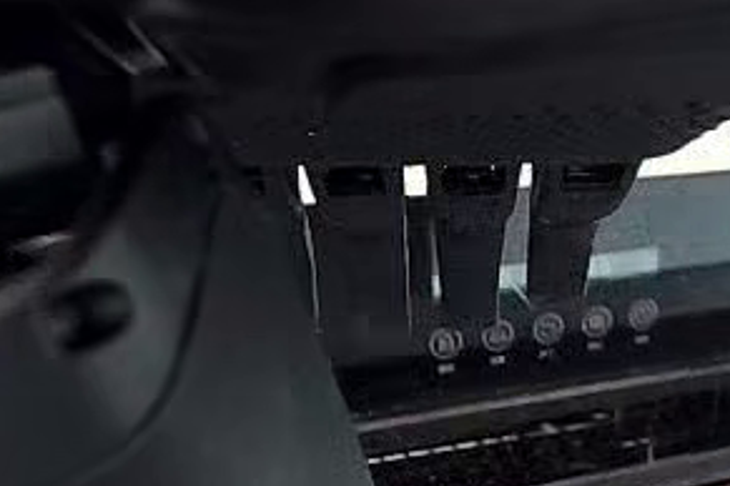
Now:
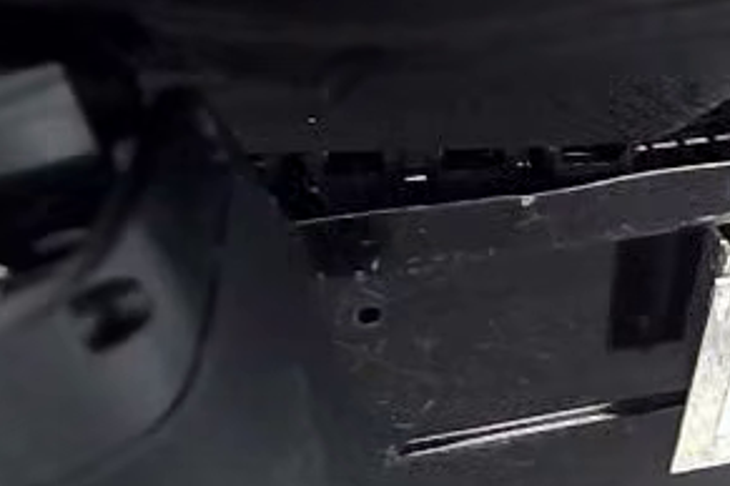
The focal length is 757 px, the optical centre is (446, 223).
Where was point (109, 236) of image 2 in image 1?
on the gripper
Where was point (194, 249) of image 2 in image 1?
on the gripper
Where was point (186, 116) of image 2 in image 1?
on the gripper
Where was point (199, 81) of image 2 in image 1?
on the gripper
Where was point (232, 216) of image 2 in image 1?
on the gripper
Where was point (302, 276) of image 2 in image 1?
on the gripper
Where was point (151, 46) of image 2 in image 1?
on the gripper
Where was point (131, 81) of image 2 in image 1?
on the gripper
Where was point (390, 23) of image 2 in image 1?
on the gripper
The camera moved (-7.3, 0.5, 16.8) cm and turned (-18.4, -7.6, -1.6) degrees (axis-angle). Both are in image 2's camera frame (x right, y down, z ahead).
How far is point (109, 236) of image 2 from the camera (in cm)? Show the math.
Same point in image 1: it moves with the camera, so can't triangulate
Estimated depth: about 5.1 cm
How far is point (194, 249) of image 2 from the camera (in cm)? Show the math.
Same point in image 1: it moves with the camera, so can't triangulate
Estimated depth: about 5.6 cm
